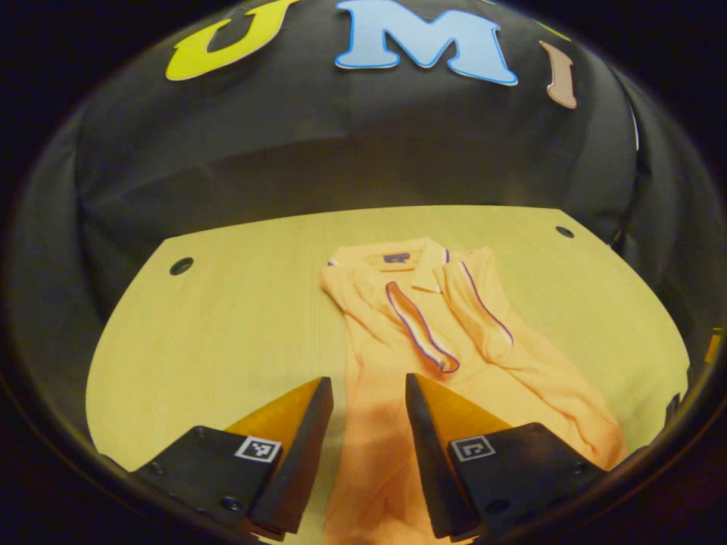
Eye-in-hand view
**Question:** How far off is the collar at (415, 261) from the orange shirt at (430, 332)?
**Answer:** My estimate is 13.8 cm.

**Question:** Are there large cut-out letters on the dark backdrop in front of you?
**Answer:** Yes, there are.

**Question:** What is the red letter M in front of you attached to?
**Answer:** The letter M is light blue, not red, and it is on a black backdrop.

**Question:** How far is point (191, 203) from where the picture was taken?
**Answer:** Maybe 43.6 cm.

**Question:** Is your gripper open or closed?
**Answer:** It is open.

**Question:** In terms of depth, which comes first from the camera: the collar at (415, 261) or the orange shirt at (430, 332)?
**Answer:** Going with the orange shirt.

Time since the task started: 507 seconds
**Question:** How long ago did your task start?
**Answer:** Your task started 507 seconds ago.

